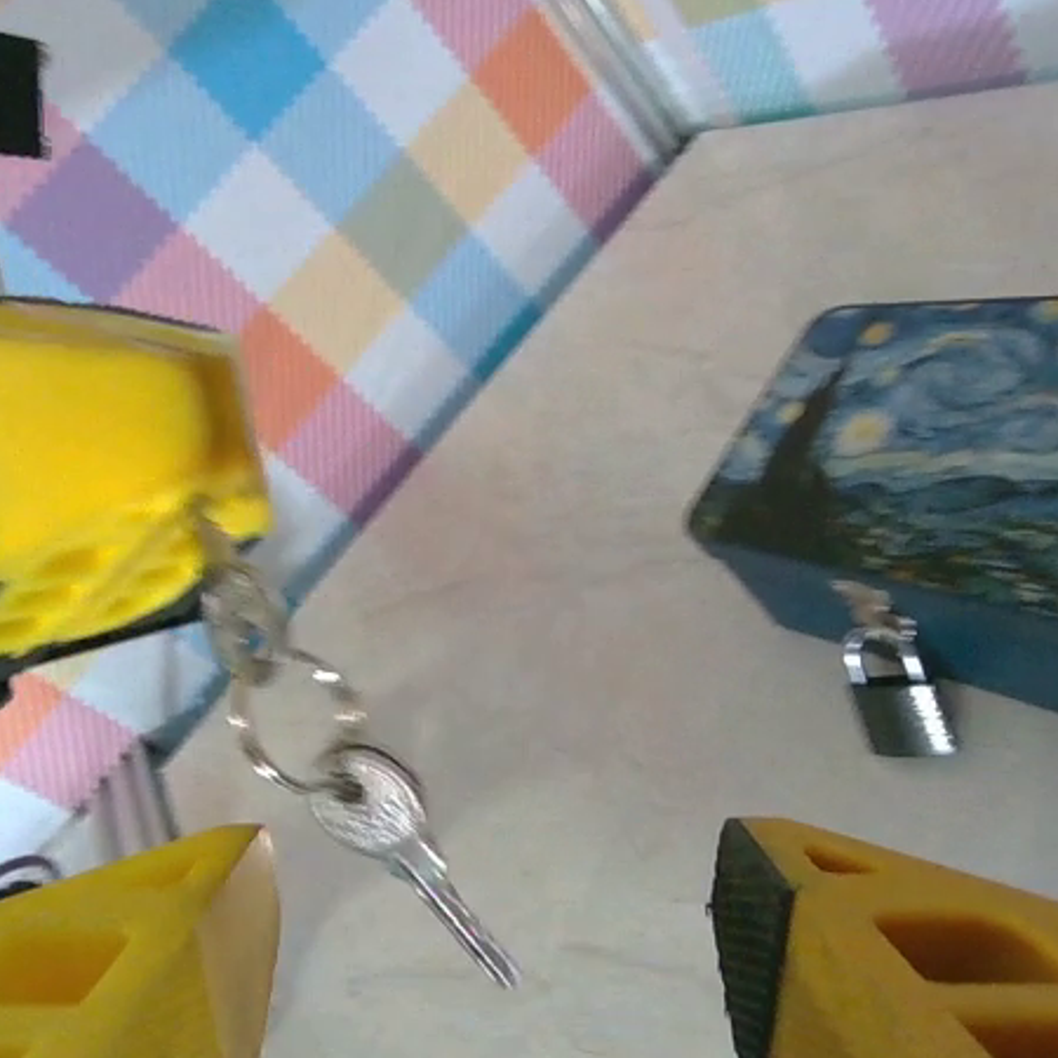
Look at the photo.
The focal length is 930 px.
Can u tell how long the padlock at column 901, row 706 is Around 4.9 cm long.
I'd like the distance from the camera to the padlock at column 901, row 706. That's 32.9 cm.
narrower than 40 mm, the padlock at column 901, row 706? Yes
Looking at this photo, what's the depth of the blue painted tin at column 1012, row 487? It's about 29.5 cm away.
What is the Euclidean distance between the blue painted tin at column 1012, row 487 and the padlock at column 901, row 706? I get 8.7 cm.
